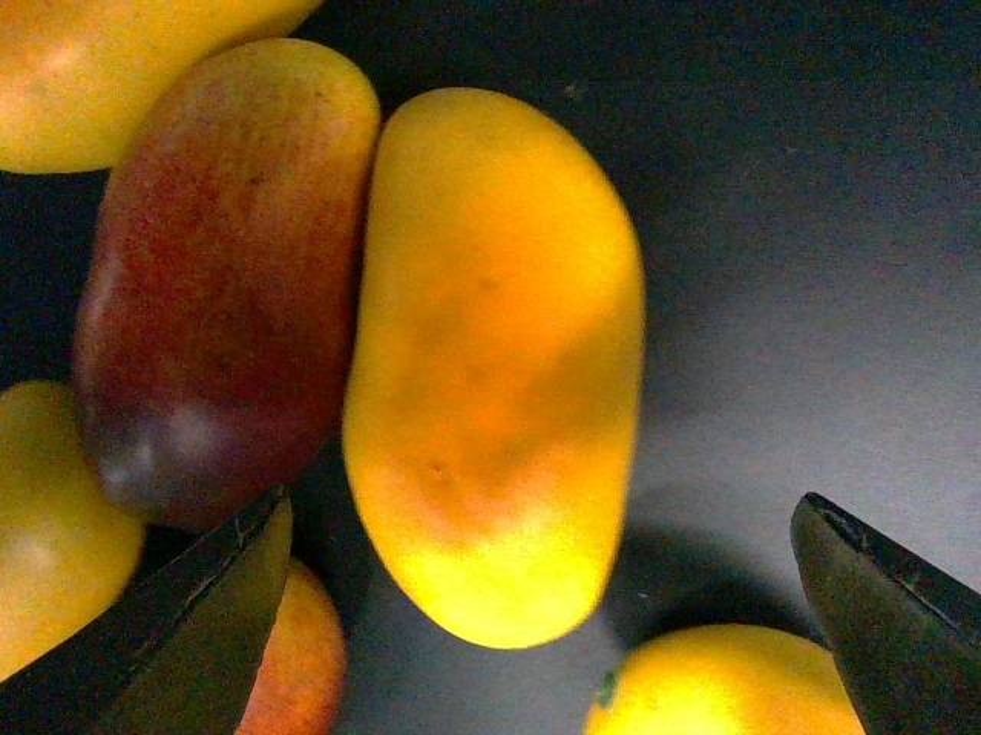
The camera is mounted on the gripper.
Input: Depth reading at the red-and-yellow fruit at (223, 276)? Give it in metres. A rough figure will do.
Output: 0.12 meters
Input: Compute the depth of the dark counter at (799, 228) in camera coordinates. Give it in metres. A rough figure will do.
Output: 0.15 meters
Input: width check, the red-and-yellow fruit at (223, 276) vs 0.14 meters: is it wider
Yes or no?
Output: no
Input: Quick question, how long is the red-and-yellow fruit at (223, 276)? Give it in metres. A rough figure will do.
Output: 0.11 meters
